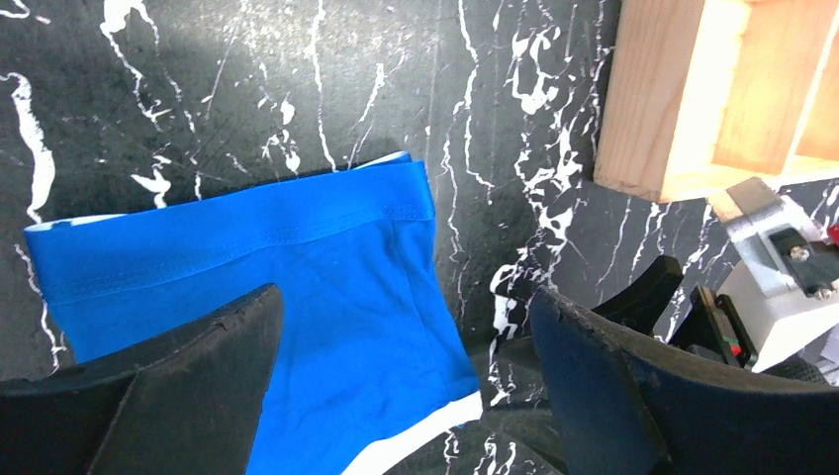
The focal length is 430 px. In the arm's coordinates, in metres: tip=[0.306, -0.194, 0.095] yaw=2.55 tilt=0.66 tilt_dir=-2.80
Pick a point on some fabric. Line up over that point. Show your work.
Fabric: at (325, 235)
Going straight down, the gripper lands at: (347, 232)
Offset right in the picture ≈ -0.011 m
Offset up in the picture ≈ 0.000 m
Picture right, in the arm's axes = (cos(yaw), sin(yaw)) = (cos(2.55), sin(2.55)) = (-0.830, 0.558)
Picture up, in the arm's axes = (-sin(yaw), cos(yaw)) = (-0.558, -0.830)
Move = offset right × picture right + offset up × picture up = -0.011 × (-0.830, 0.558) + 0.000 × (-0.558, -0.830) = (0.009, -0.006) m
Goal = tip + move = (0.306, -0.194) + (0.009, -0.006) = (0.315, -0.200) m
Length of the move = √(0.009² + (-0.006)²) = 0.011 m
Already lined up (within 0.02 m)? 0.011 < 0.02, so yes
